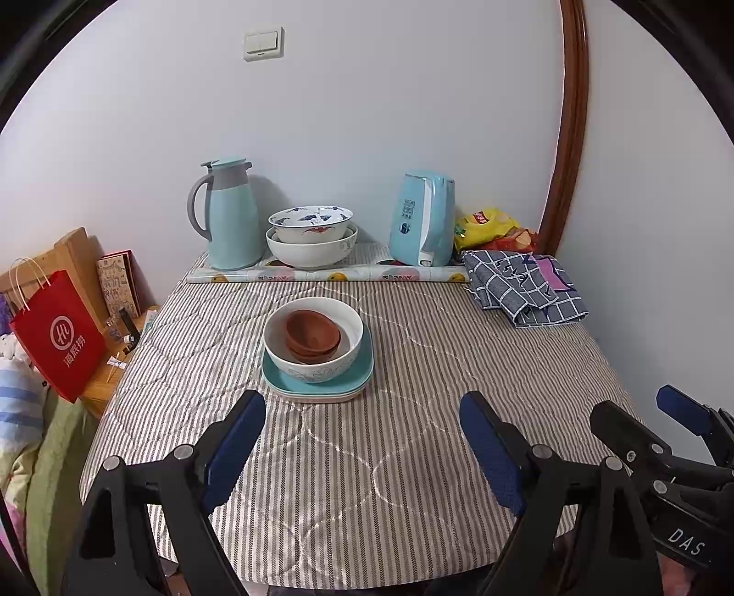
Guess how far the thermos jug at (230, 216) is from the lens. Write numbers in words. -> Twenty inches
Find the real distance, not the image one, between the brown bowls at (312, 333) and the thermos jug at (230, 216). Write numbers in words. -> Thirteen inches
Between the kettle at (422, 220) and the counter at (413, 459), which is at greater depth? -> The kettle
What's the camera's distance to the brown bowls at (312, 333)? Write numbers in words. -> Fourteen inches
